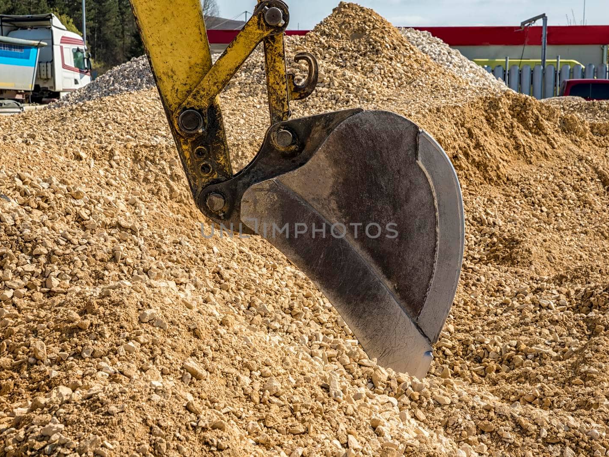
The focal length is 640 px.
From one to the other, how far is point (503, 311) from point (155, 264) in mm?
2203

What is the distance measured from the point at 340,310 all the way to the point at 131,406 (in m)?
0.94

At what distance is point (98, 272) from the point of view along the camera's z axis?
3138 mm

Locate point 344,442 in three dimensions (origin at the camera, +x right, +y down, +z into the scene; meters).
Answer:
(0.14, 0.74, 2.24)

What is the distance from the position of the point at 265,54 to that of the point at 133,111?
422cm

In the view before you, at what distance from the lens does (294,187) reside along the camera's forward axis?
8.31ft

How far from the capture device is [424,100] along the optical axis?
25.8ft

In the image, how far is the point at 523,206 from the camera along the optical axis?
6609mm

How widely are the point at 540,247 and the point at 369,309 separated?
11.3 feet

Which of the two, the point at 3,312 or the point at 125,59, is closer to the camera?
the point at 3,312

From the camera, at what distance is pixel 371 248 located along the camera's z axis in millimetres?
2548

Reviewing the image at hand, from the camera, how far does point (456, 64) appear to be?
1149cm

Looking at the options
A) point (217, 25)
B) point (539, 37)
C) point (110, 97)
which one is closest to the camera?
point (110, 97)

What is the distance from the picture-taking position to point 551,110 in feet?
29.3

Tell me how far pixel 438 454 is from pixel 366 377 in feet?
2.31

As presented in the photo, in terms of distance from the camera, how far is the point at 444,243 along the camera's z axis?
8.18 feet

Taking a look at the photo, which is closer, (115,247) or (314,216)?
(314,216)

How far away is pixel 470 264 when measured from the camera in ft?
16.6

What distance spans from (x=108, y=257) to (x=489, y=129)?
5690 mm

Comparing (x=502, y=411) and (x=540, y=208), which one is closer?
(x=502, y=411)

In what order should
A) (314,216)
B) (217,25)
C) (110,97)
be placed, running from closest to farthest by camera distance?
1. (314,216)
2. (110,97)
3. (217,25)

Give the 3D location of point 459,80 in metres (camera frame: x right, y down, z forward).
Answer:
(2.30, -2.19, 9.59)

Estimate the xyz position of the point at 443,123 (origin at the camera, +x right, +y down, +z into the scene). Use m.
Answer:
(1.51, -1.14, 7.01)
